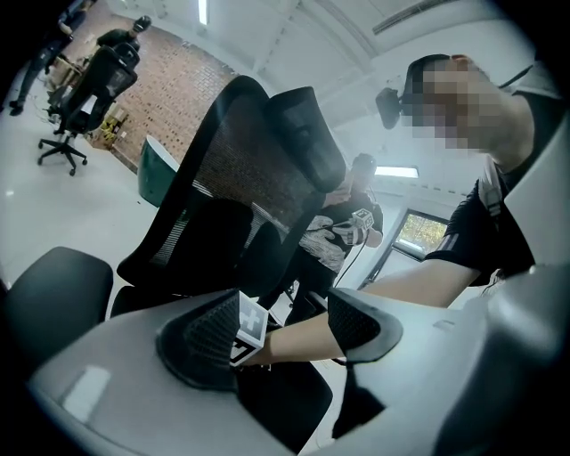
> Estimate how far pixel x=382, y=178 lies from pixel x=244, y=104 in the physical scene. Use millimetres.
3277 mm
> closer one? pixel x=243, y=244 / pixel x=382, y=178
Pixel x=243, y=244
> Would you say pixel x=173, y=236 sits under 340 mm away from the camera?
Yes
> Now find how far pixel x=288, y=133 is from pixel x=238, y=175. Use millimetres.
183 mm
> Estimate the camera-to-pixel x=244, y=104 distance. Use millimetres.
239 mm
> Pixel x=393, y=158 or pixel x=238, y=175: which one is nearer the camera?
Pixel x=238, y=175
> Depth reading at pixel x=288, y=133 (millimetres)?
326 mm
